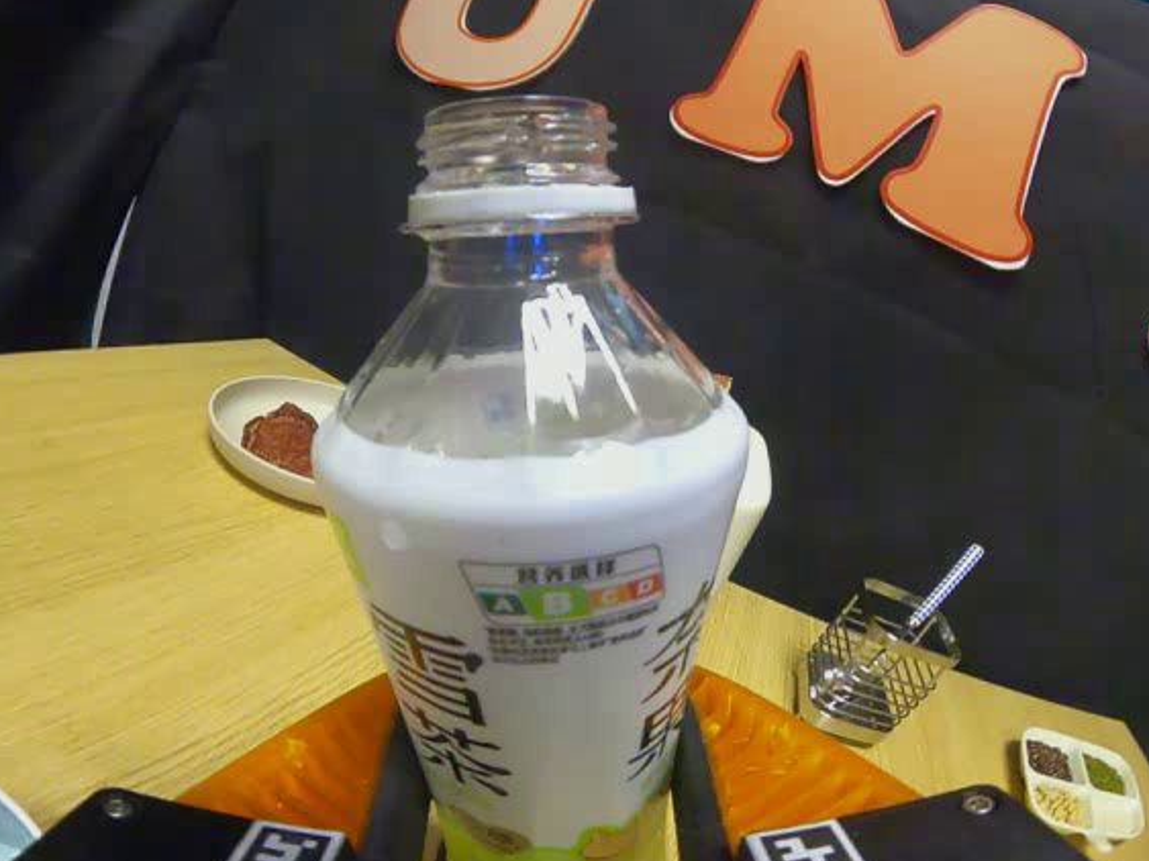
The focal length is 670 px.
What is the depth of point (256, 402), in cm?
52.4
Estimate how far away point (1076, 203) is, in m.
0.409
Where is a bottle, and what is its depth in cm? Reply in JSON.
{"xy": [531, 437], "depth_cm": 7.3}
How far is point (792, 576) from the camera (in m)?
0.543
